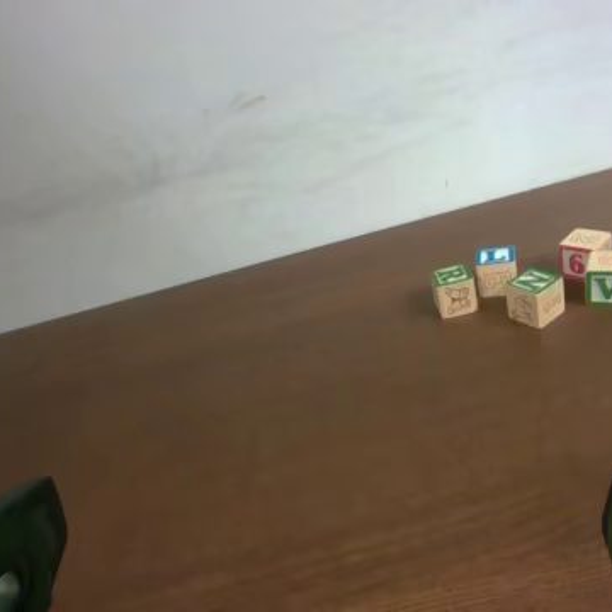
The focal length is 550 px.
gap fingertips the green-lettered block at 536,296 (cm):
33.0
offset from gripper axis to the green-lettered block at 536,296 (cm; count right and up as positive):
(14.1, -9.3)
